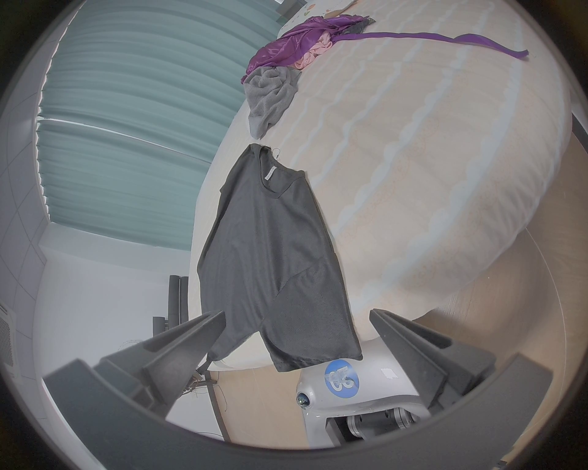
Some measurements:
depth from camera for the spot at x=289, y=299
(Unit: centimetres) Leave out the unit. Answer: 20.5
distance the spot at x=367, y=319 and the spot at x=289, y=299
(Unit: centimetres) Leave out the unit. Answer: 10.4
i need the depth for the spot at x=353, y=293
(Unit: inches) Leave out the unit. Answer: 5.9
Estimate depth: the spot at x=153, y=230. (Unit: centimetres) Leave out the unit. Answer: 187.5
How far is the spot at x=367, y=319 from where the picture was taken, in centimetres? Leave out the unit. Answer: 13.6
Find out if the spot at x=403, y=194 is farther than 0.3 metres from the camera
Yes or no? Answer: No.
